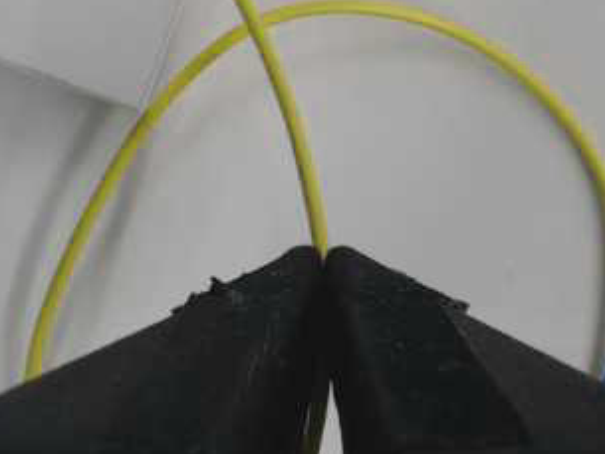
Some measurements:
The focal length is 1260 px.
- further back: the surface at (78, 199) or the surface at (141, 401): the surface at (78, 199)
- camera-to-surface at (135, 108) distance: 19 cm
- the surface at (42, 433) z distance from camera: 8 cm
- sensor-to-surface at (227, 264) distance: 21 cm
